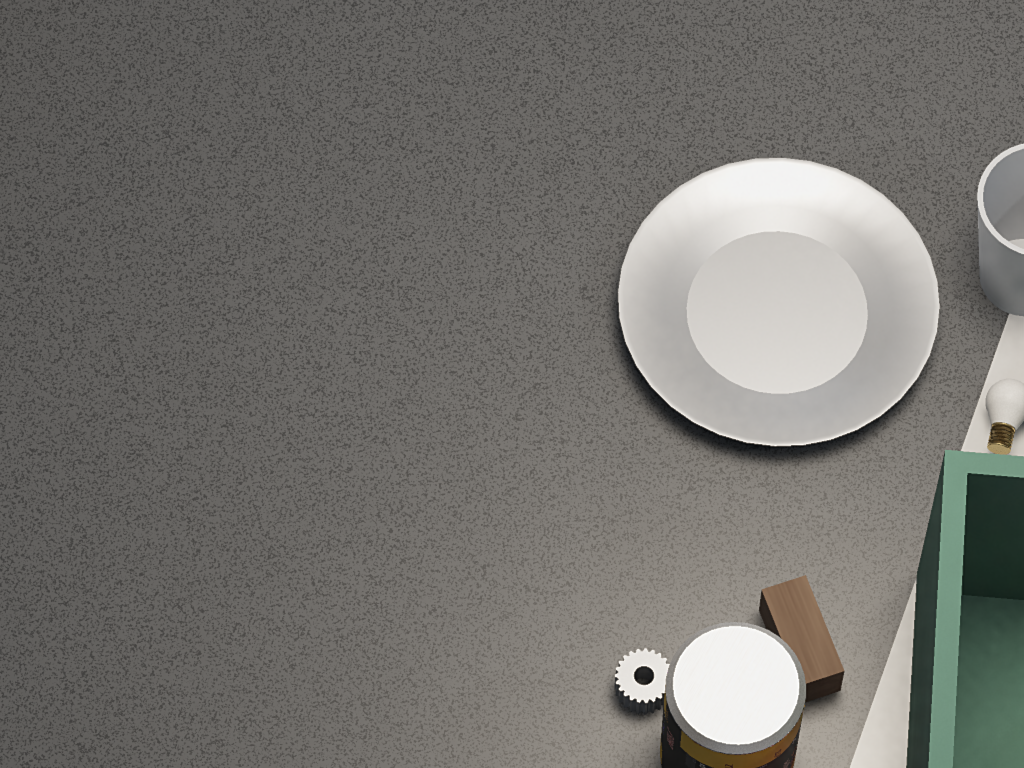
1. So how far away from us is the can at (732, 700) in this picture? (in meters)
2.08
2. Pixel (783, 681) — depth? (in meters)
2.08
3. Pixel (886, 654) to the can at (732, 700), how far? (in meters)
0.16
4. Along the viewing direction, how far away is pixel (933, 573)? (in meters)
2.08
